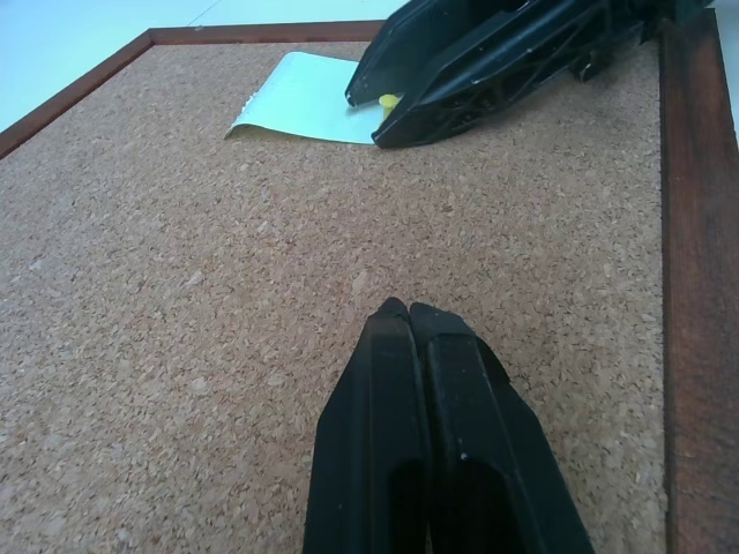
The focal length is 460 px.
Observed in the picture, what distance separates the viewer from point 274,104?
0.593 ft

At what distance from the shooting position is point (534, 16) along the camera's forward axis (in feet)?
0.435

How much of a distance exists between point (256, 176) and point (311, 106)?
0.043m

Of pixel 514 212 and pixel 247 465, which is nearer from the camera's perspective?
pixel 247 465

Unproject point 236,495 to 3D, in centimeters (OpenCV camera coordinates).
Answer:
(-2.6, 4.2, 8.9)

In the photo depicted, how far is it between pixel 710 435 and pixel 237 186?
0.144 metres

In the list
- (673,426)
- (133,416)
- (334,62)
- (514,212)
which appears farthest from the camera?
(334,62)

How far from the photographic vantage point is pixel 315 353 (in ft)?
0.352

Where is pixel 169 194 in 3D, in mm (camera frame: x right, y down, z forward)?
(-71, -32, 160)

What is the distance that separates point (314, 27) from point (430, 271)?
176 millimetres

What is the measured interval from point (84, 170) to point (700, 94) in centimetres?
22.6

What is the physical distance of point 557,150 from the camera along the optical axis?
14.0 centimetres

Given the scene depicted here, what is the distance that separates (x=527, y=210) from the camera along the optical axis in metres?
0.125

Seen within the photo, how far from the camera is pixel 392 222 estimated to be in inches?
5.18

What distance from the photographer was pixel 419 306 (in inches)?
3.85

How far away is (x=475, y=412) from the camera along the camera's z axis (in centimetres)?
6.3

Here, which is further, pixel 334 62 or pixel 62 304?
pixel 334 62

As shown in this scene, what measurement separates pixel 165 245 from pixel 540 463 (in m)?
0.125

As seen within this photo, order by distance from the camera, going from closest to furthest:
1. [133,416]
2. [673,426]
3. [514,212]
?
[673,426] < [133,416] < [514,212]

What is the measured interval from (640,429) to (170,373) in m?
0.103

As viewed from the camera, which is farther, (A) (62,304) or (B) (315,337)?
(A) (62,304)

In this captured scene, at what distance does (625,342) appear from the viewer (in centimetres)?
9.6

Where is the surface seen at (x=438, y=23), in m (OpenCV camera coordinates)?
(0.024, -0.089, 0.152)
